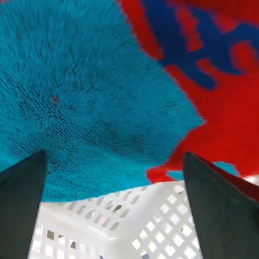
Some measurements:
(1) how much do we shift the wrist sideways to center the fingers on the red-and-teal towel at (x=64, y=83)
Solution: My estimate is 2.5 cm to the left.
(2) How far should the end effector advance along its axis to be level with the red-and-teal towel at (x=64, y=83)?
Solution: Around 2.0 cm to go.
